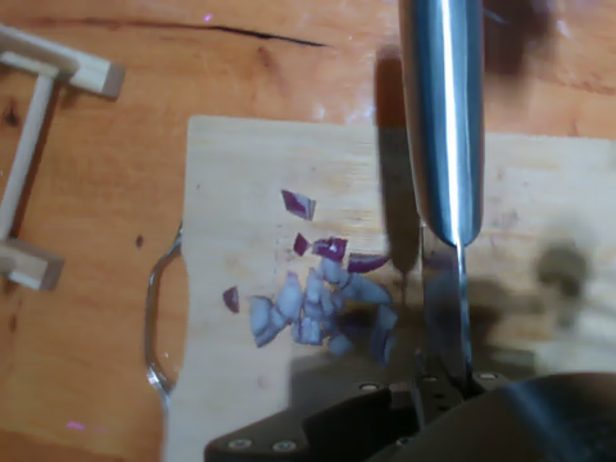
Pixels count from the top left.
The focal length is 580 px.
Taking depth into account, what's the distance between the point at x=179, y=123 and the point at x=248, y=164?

5.6 centimetres

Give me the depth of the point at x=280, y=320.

32.8 centimetres

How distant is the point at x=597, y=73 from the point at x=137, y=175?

27.5 centimetres

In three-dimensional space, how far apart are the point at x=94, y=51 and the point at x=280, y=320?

19.7 centimetres

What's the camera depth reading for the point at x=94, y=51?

35.9 centimetres

